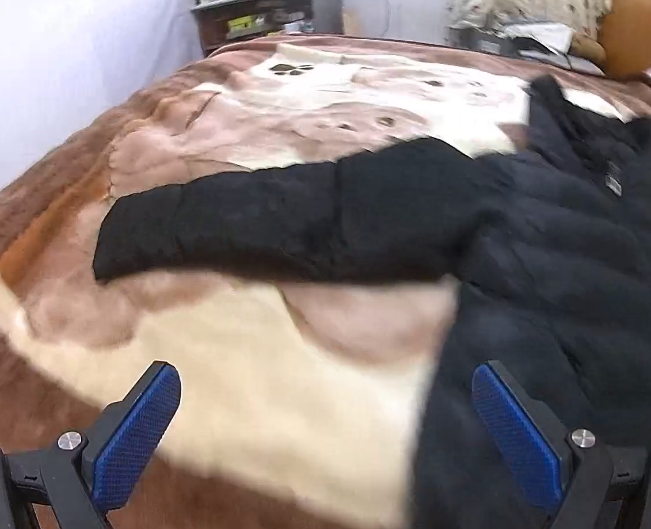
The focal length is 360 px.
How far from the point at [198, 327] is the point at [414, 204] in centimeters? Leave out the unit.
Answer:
22.6
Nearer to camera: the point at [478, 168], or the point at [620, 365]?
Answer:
point at [620, 365]
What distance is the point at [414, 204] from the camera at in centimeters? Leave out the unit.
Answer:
32.9
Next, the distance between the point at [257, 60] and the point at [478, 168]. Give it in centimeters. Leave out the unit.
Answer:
76.8
